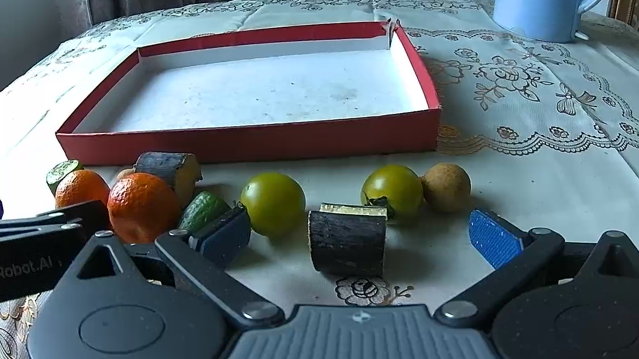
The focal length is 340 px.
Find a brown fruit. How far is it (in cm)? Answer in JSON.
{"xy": [445, 186], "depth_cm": 18.3}
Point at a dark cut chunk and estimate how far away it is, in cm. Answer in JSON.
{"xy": [347, 243], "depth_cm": 14.4}
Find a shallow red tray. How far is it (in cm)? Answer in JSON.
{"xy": [255, 140], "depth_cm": 21.5}
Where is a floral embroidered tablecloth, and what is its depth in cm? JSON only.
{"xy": [568, 145], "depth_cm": 24.8}
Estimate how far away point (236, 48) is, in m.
0.366
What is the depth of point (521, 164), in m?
0.231
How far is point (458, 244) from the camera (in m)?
0.174
